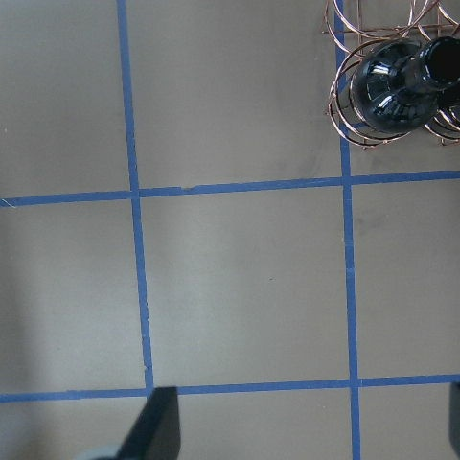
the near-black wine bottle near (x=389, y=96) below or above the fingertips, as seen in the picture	above
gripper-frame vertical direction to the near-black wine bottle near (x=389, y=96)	up
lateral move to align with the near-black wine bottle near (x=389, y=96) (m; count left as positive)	-0.069
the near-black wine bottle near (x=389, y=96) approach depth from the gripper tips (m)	0.183
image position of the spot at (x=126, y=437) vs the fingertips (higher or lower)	lower
